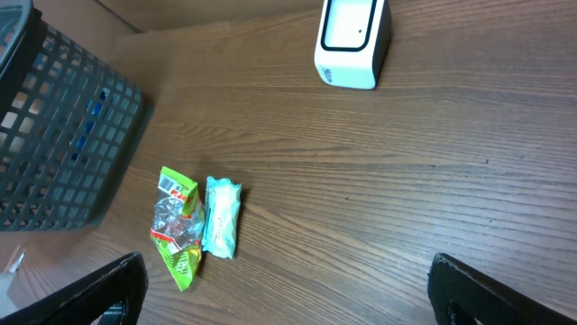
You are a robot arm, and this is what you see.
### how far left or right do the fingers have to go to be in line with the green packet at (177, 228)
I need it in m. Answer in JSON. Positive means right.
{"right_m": -0.176}

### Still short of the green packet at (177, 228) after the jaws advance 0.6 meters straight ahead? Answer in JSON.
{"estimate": false}

